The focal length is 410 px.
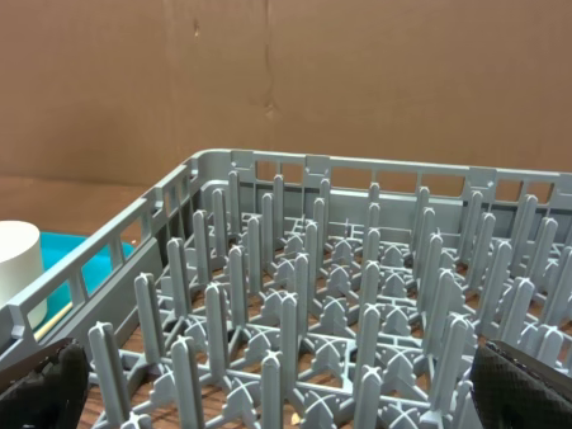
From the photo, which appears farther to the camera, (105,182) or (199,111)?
(105,182)

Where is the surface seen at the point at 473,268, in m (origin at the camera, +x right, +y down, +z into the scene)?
(0.181, 0.052, 0.398)

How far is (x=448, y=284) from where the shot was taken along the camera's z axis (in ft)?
1.105

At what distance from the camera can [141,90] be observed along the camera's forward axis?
0.607 metres

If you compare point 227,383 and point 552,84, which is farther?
point 552,84

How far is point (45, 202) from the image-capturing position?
61.8 centimetres

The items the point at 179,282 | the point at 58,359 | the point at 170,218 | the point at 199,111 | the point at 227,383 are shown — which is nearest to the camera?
the point at 58,359

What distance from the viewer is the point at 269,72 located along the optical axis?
22.13 inches

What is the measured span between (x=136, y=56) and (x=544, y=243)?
560 mm

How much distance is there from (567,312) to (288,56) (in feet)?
1.405

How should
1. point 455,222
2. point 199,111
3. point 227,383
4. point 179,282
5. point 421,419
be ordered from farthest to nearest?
1. point 199,111
2. point 455,222
3. point 179,282
4. point 227,383
5. point 421,419

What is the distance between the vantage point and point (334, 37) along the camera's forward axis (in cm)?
52.9

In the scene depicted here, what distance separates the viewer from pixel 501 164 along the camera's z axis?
554 millimetres

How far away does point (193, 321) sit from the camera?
1.167ft

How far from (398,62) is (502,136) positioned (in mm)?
167

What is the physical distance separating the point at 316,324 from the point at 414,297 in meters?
0.120

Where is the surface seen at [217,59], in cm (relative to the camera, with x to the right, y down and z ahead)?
(-9.5, -21.6, 56.8)

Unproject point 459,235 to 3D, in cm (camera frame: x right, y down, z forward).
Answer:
(20.3, 2.4, 48.2)

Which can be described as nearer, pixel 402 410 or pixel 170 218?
pixel 402 410

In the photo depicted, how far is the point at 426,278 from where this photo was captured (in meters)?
0.391

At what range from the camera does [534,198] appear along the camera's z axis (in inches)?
16.41

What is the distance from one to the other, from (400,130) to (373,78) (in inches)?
3.10

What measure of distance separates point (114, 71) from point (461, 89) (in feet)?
1.600
